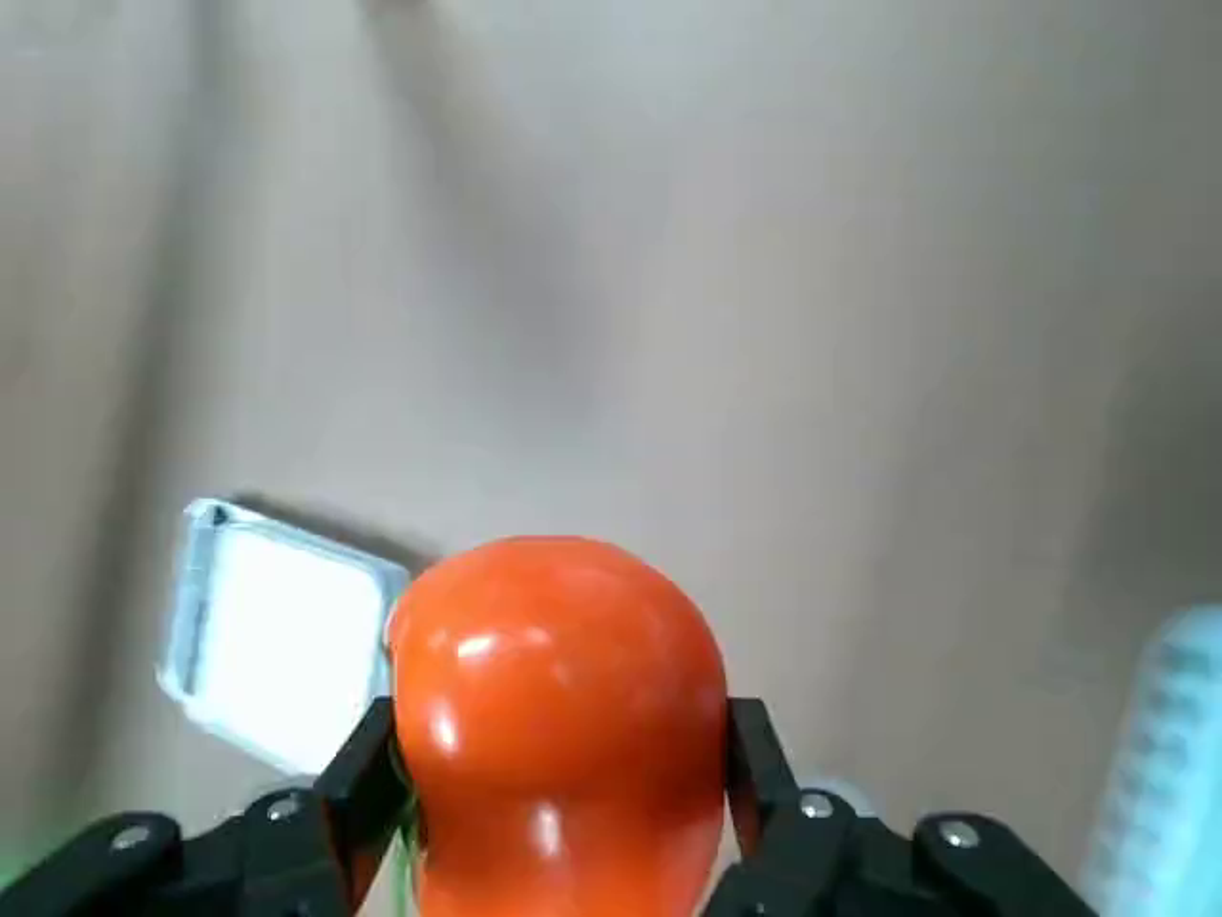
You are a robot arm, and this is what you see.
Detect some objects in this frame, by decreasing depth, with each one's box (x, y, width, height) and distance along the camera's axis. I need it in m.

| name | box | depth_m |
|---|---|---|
| light blue plastic object | [158, 499, 251, 275] | 0.466 |
| light blue plastic object | [1085, 606, 137, 311] | 0.299 |

